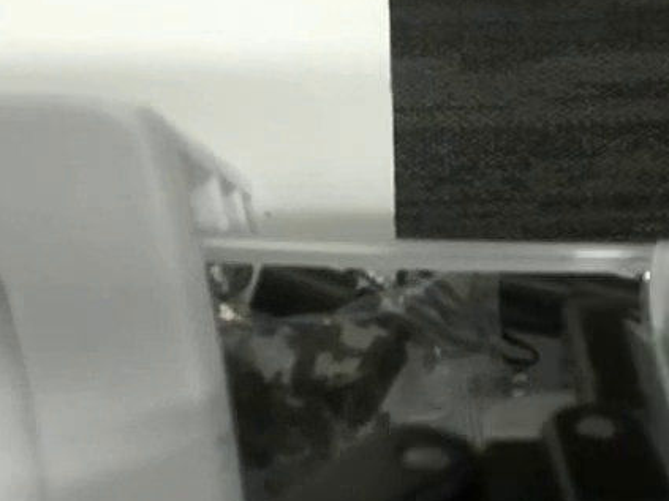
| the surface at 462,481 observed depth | 0.11 metres |
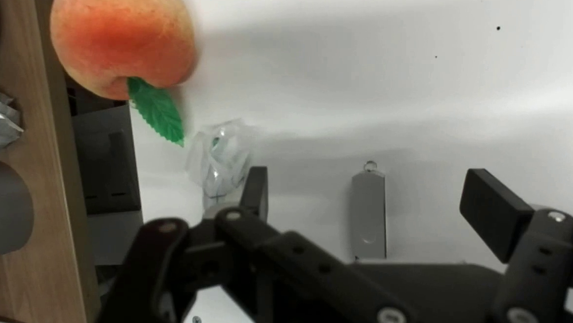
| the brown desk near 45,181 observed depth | 0.42 metres |
